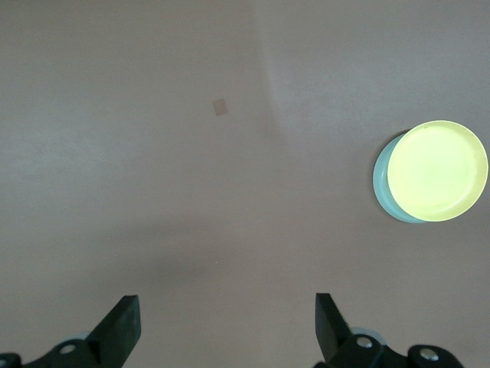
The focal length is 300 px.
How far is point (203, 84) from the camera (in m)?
0.56
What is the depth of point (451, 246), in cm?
59.0
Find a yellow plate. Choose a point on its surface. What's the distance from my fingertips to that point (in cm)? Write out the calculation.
Where the fingertips would meet: pixel (228, 299), depth ≈ 16.4 cm
Yellow plate: pixel (438, 166), depth ≈ 55.1 cm
Ahead = object depth - fingertip depth = 55.1 - 16.4 = 38.7 cm
Right of the fingertips ≈ 36.7 cm
Down from the fingertips ≈ -10.1 cm
Total distance = √(ahead² + right² + down²) = √(38.7² + 36.7² + (-10.1)²) = 54.3 cm
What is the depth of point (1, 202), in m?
0.59
